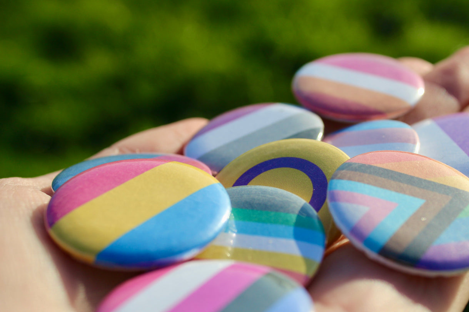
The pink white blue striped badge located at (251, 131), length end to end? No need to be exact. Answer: 4 cm
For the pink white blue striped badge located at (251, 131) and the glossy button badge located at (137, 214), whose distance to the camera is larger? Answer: The pink white blue striped badge
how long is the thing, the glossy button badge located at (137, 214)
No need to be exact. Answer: 4 cm
